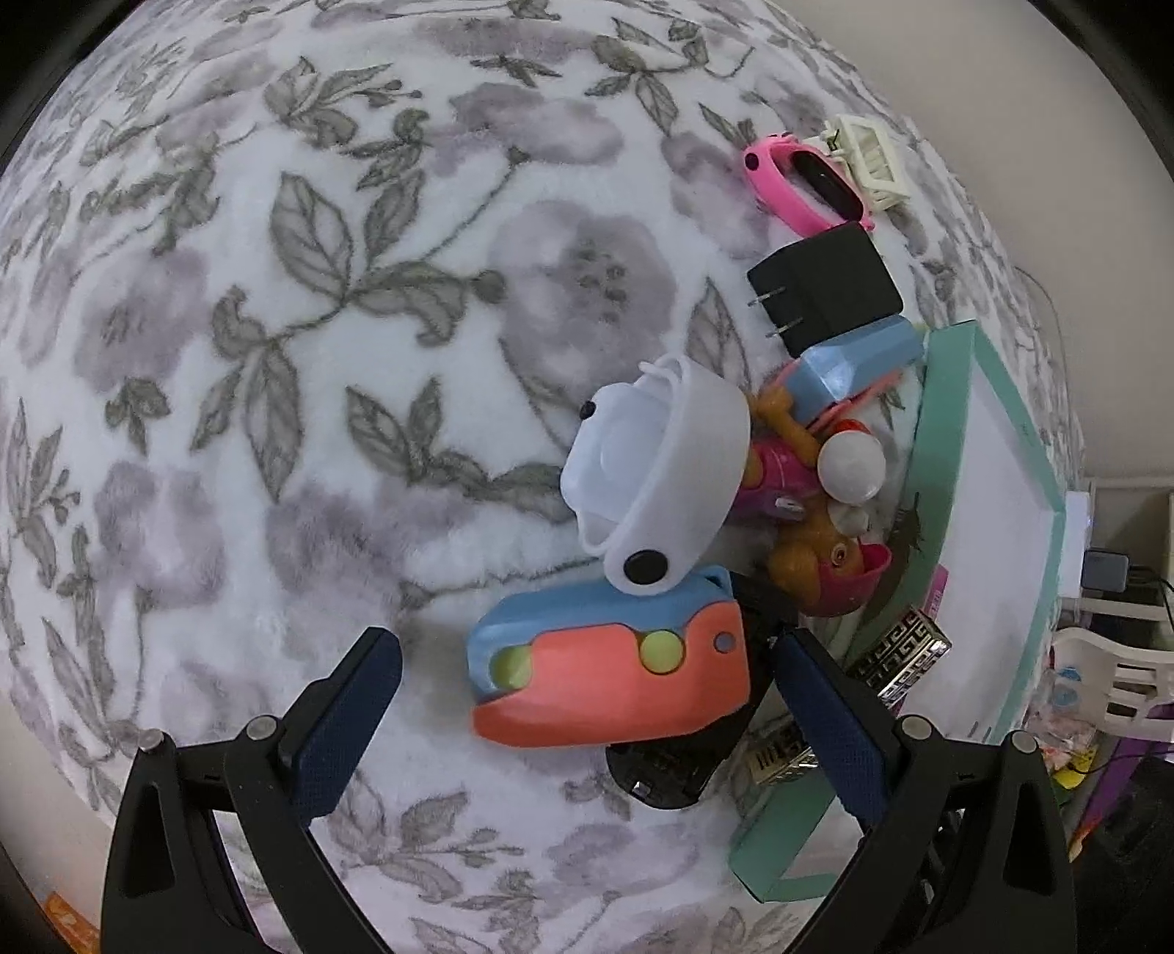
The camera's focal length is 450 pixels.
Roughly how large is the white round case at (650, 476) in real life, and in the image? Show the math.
Real span ≈ 5.3 cm
Endpoints: (610, 583), (695, 362)
Span in the image = √((695 − 610)² + (583 − 362)²) = 237 px
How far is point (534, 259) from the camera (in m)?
0.12
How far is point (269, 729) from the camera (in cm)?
6.3
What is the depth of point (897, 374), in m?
0.13
